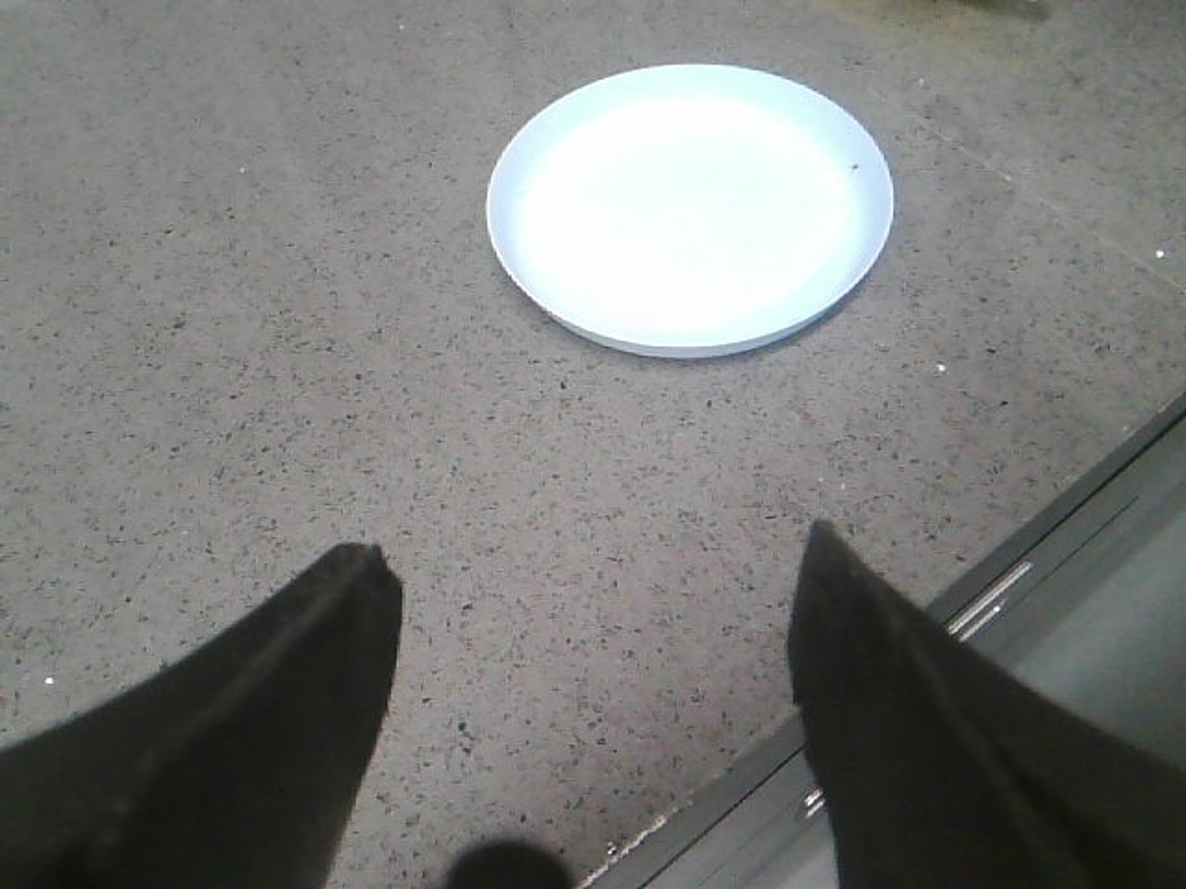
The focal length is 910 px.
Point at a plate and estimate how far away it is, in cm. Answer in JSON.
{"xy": [686, 212], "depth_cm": 43.0}
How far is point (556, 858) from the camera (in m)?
0.281
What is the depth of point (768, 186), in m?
0.435
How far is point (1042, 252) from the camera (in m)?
0.404
